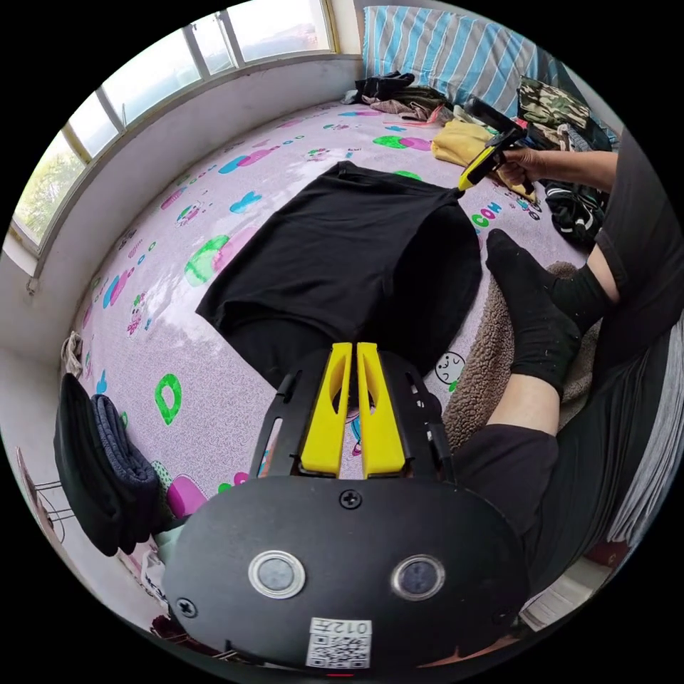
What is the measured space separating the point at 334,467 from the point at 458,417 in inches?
7.57

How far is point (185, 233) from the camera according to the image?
0.389 metres

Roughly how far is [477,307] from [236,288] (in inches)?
14.77

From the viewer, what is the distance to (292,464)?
60mm

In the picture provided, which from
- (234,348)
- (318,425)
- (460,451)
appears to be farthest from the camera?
(234,348)

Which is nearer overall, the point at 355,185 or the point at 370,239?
the point at 370,239

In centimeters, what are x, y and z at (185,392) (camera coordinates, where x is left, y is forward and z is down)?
(25.9, 26.3, 7.6)

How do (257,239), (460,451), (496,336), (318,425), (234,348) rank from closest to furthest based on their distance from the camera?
(318,425)
(460,451)
(496,336)
(234,348)
(257,239)

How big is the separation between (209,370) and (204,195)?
23.49 inches

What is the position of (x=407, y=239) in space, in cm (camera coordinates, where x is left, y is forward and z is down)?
(-10.6, 29.1, -17.5)

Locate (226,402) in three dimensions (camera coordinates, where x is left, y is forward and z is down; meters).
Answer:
(0.167, 0.252, 0.081)

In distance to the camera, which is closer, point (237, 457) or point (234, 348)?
point (237, 457)

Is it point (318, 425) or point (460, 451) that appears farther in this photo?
point (460, 451)

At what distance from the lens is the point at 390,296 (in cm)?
26.2

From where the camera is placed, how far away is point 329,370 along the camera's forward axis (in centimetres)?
9.9

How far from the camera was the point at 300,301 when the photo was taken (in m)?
0.278

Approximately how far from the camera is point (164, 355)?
288 millimetres

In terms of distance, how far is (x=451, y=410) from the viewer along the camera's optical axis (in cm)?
20.1

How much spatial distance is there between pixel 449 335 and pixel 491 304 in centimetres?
8.4

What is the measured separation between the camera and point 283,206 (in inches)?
13.24

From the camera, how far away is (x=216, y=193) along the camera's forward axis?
0.430 m

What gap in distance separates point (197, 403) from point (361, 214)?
421mm

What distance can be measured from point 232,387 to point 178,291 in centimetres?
26.5
